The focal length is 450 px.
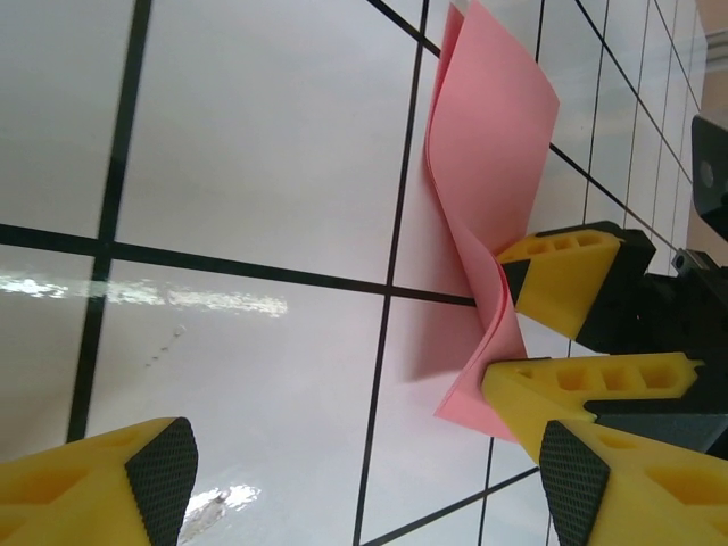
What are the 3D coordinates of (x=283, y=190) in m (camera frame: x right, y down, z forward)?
(-0.024, -0.026, 0.136)

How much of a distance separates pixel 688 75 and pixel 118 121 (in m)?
0.664

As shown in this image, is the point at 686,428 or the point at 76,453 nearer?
the point at 76,453

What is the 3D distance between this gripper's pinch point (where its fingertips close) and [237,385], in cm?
5.1

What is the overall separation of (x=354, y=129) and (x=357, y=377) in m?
0.088

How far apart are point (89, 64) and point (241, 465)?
0.110 metres

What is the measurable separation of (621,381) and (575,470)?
0.260 ft

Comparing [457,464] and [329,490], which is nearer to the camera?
[329,490]

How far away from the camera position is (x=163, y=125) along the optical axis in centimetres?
10.9

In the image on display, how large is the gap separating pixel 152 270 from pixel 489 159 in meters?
0.166

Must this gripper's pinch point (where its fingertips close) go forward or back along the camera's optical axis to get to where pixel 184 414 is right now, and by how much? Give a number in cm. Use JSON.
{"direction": "forward", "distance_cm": 2.5}

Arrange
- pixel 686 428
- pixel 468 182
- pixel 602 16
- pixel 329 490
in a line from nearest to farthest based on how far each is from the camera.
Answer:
pixel 686 428 < pixel 329 490 < pixel 468 182 < pixel 602 16

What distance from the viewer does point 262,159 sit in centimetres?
13.0

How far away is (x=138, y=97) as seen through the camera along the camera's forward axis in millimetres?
105

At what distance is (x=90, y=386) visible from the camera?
0.102 m

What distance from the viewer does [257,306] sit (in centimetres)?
13.2

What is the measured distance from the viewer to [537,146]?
0.830ft

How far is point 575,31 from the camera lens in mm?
285

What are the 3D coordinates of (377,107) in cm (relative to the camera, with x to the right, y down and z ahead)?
(0.5, -6.1, 16.2)

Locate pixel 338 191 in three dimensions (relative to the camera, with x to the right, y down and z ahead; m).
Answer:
(-0.008, -0.028, 0.152)

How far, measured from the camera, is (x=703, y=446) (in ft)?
0.427

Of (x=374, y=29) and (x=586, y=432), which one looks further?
(x=374, y=29)

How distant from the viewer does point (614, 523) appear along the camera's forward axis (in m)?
0.068

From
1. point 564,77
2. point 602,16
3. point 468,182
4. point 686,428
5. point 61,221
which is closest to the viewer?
point 61,221

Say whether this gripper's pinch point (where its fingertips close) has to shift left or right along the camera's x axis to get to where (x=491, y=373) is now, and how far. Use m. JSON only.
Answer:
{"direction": "right", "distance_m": 0.046}

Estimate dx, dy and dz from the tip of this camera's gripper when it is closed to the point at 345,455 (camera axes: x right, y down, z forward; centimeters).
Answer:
(-0.7, 3.1, 6.9)

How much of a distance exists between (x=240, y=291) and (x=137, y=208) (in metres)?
0.035
